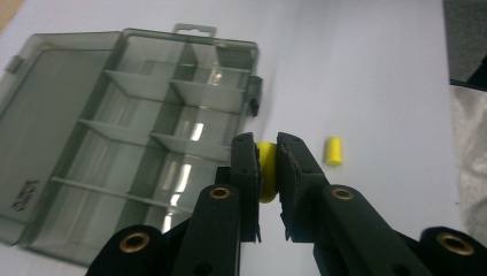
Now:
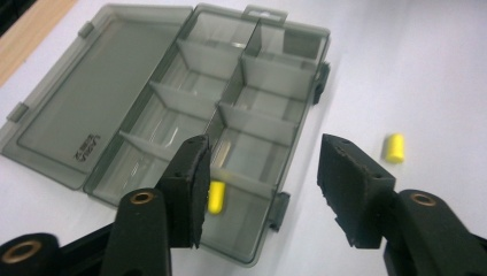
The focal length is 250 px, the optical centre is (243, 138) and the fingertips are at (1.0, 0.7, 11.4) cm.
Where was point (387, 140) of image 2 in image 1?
[327, 144]
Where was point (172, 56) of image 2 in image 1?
[104, 87]
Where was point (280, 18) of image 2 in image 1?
[209, 35]
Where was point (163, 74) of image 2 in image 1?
[96, 107]
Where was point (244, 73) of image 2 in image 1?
[179, 94]
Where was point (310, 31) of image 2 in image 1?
[239, 44]
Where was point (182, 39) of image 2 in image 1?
[110, 69]
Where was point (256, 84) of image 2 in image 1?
[195, 103]
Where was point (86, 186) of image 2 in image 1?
[23, 240]
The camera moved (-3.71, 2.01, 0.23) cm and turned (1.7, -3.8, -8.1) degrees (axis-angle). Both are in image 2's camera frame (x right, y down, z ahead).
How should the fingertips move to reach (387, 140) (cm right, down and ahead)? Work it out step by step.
Same point in image 1: (327, 144)
Lens distortion: small
Without the rotation = (327, 144) rotated by (-1.7, 3.8, 8.1) degrees = (344, 165)
Parallax in x = 344 - 387 = -43 px
Pixels from centre = 344 - 243 = 101 px
Depth = (focal length * move right - pixels from centre * move ahead) / parallax = (250 * (-3.71) - 101 * 0.23) / (-43) = (-927.5 - 23.23) / (-43) = -950.73 / (-43) = 22.1 cm
Right of the camera: about 12.9 cm
Down from the camera: about 0.2 cm
Offset = (right, down, depth) - fingertips = (12.9, 0.2, 22.1) - (1.0, 0.7, 11.4) = (11.9, -0.5, 10.7) cm
Between the fingers? no
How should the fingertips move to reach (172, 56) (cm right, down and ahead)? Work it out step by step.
Same point in image 1: (104, 87)
Lens distortion: small
Without the rotation = (104, 87) rotated by (-1.7, 3.8, 8.1) degrees = (133, 79)
Parallax in x = 133 - 172 = -39 px
Pixels from centre = 133 - 243 = -110 px
Depth = (focal length * move right - pixels from centre * move ahead) / parallax = (250 * (-3.71) - (-110) * 0.23) / (-39) = (-927.5 - (-25.3)) / (-39) = -902.2 / (-39) = 23.1 cm
Right of the camera = (x - centre x) * depth / focal length = (172 - 243) * 23.1 / 250 = -6.6 cm
Down from the camera = (y - centre y) * depth / focal length = (56 - 138) * 23.1 / 250 = -7.6 cm
Offset = (right, down, depth) - fingertips = (-6.6, -7.6, 23.1) - (1.0, 0.7, 11.4) = (-7.6, -8.3, 11.7) cm
Between the fingers? no
